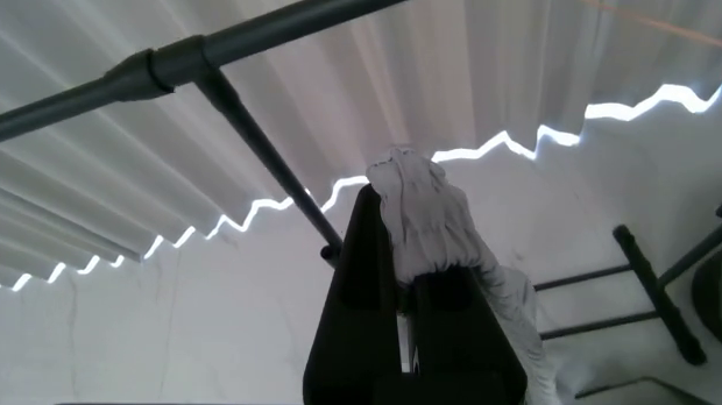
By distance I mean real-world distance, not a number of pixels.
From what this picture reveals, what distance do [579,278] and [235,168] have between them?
1.238m

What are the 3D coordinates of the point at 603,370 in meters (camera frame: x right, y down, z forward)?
(0.677, 0.470, 1.052)

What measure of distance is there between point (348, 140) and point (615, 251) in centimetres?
95.1

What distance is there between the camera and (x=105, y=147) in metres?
1.190

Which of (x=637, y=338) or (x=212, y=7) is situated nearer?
(x=212, y=7)

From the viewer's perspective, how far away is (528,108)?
4.279ft

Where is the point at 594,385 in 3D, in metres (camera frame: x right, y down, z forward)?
(0.636, 0.501, 1.028)

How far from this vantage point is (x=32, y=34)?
0.869 metres

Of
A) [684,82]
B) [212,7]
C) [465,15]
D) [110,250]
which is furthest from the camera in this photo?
[110,250]

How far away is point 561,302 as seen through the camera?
1.166 m

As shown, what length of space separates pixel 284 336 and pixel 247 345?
0.146 m

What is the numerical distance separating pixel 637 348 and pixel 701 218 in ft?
1.567

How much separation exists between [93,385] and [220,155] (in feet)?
3.390

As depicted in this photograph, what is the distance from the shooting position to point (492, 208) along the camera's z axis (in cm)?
138.3

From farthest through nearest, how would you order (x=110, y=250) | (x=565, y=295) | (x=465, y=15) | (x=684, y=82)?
(x=110, y=250) → (x=684, y=82) → (x=565, y=295) → (x=465, y=15)

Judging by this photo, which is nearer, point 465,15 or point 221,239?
point 465,15

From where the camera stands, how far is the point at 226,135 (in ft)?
4.071

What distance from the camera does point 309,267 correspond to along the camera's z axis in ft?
4.802

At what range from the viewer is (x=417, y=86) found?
1.224 metres

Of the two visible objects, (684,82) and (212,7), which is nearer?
(212,7)

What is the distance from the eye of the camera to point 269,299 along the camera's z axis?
143.4 centimetres

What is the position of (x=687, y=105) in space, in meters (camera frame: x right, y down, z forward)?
(1.190, -0.355, 1.378)

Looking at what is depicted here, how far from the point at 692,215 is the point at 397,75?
40.39 inches
